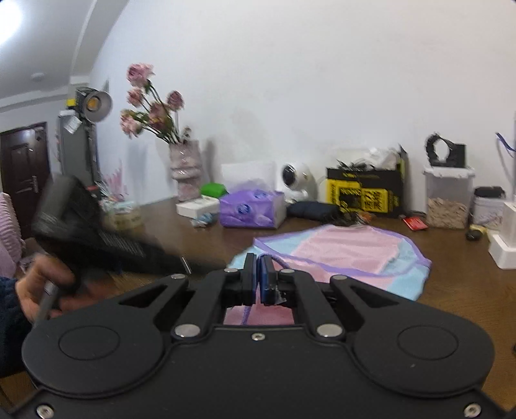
(1) How far is the purple tissue pack from where the picture was taken?
1) 142.7 centimetres 2) 87.5 centimetres 3) 53.7 centimetres
Solution: 3) 53.7 centimetres
(2) How long do you think the purple tissue pack is?
1) 15.6 centimetres 2) 40.4 centimetres 3) 25.1 centimetres
Solution: 1) 15.6 centimetres
(3) Please compute the straight-line distance between the purple tissue pack at (251, 208) and the yellow-black box at (377, 192).
1) 14.0 centimetres 2) 28.9 centimetres
Solution: 2) 28.9 centimetres
(4) Ignore everything else; how wide is the purple tissue pack?
1) 8.7 centimetres 2) 4.6 centimetres
Solution: 1) 8.7 centimetres
